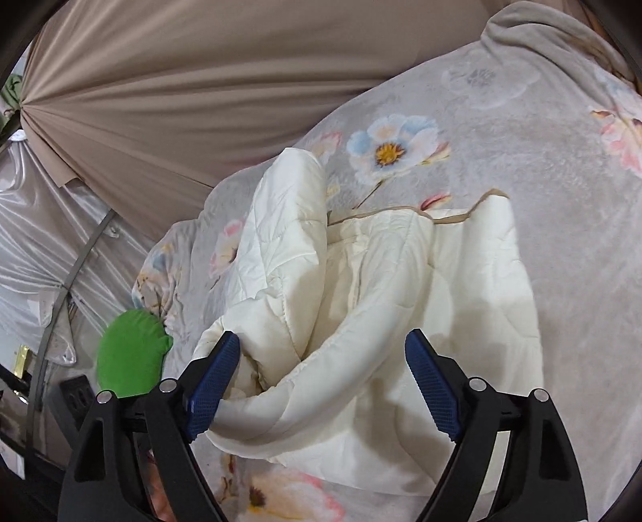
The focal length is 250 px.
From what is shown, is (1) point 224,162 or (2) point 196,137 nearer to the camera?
(2) point 196,137

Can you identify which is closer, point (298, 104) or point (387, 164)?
point (387, 164)

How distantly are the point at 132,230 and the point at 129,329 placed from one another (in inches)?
17.48

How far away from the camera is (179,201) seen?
2.665 feet

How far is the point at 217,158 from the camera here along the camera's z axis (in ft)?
2.176

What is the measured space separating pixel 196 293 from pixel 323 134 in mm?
570

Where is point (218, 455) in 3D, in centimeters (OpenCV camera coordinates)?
(-16.8, 29.9, 29.2)

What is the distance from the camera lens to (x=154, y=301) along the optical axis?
748 millimetres

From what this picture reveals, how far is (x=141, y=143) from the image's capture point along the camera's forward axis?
0.550 metres

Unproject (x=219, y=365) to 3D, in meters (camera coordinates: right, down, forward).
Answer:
(-0.041, 0.039, 0.089)

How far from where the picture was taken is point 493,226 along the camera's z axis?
143 millimetres

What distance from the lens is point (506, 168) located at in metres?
0.221

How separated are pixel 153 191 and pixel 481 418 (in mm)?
1029

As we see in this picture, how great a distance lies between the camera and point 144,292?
73.3 cm

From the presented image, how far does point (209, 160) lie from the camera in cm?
66.7

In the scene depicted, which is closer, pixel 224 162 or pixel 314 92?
pixel 314 92

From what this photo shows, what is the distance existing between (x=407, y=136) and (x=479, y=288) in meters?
0.324
